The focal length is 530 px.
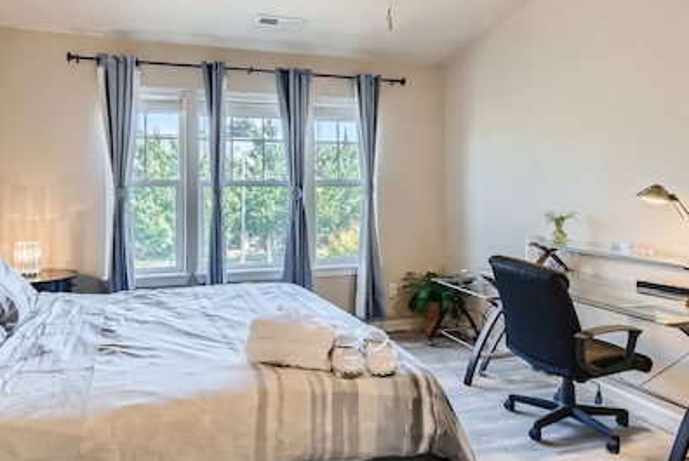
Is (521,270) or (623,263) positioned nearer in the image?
(521,270)

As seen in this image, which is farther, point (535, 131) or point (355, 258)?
point (355, 258)

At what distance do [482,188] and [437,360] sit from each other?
149 cm

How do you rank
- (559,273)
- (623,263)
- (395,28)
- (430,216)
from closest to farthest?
(559,273) < (623,263) < (395,28) < (430,216)

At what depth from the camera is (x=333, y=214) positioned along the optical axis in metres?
4.86

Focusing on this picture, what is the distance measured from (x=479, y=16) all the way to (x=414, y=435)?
3.34 meters

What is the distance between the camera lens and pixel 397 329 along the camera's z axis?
16.4ft

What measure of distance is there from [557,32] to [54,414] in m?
3.75

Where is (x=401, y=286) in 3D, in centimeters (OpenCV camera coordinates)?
(51, 50, 502)

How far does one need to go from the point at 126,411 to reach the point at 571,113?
3.32m

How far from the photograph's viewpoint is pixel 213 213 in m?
4.25

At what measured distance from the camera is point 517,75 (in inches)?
163

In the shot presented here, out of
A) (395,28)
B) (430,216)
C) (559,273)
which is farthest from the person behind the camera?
(430,216)

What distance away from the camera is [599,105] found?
138 inches

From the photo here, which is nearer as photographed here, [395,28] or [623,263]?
[623,263]

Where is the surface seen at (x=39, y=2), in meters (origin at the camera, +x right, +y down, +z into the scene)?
(-2.08, -1.55, 3.35)

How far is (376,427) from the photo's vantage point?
6.32ft

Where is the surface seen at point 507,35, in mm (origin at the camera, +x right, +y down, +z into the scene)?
(1278, -1551, 4213)

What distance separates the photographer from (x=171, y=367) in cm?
198

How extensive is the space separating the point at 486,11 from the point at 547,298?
2.42 metres

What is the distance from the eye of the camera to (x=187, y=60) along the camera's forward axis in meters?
4.17

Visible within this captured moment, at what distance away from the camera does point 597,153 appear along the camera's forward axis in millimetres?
3536

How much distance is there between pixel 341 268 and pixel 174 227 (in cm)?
154
